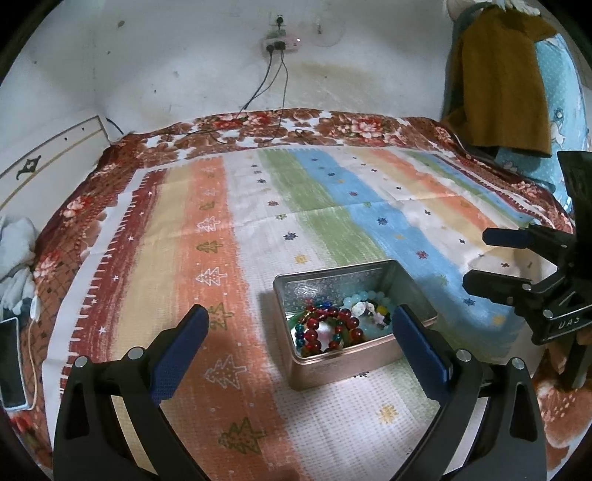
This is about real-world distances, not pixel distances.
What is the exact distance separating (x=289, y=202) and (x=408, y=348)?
0.41 metres

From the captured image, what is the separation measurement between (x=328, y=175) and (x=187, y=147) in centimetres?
56.5

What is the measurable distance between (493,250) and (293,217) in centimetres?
44.5

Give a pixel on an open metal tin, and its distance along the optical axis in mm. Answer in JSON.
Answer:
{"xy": [296, 289], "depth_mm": 229}

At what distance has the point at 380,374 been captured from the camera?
19.7 cm

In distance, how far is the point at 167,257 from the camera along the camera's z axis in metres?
0.32

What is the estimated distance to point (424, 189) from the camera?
0.57 metres

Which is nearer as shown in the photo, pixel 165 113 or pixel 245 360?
pixel 245 360

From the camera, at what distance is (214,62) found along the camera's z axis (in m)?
0.77

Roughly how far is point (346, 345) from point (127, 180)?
73.4 cm

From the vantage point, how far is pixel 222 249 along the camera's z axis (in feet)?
1.12

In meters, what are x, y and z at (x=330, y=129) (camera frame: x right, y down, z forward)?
(0.145, -0.536, 0.956)

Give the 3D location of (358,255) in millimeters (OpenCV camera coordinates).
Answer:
(92, 18, 349)

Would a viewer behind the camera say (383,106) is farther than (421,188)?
Yes

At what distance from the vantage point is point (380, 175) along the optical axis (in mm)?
608

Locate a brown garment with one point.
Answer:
(500, 81)

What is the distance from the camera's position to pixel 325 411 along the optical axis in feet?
0.55

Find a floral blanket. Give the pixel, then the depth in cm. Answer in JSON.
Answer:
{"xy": [333, 128], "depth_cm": 96.1}

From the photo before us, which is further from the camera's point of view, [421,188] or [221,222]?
[421,188]

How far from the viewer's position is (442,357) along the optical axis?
0.06 m

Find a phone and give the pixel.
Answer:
[9,355]
